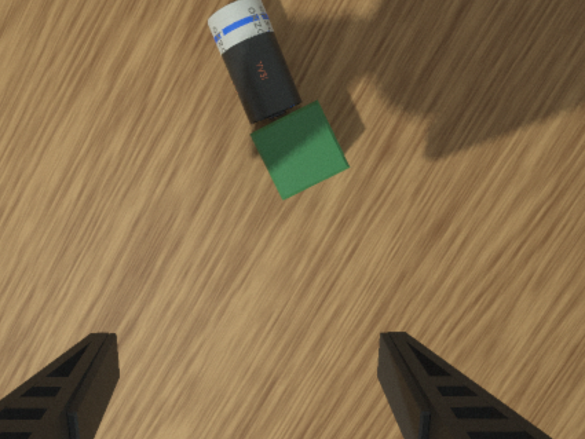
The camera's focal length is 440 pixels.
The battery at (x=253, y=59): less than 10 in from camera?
yes
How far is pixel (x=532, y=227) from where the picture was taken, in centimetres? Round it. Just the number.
23
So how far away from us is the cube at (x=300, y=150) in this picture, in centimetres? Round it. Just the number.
19
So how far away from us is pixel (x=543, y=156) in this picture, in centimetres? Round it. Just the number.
23
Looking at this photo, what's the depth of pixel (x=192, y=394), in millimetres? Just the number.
239
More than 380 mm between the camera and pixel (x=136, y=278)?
no
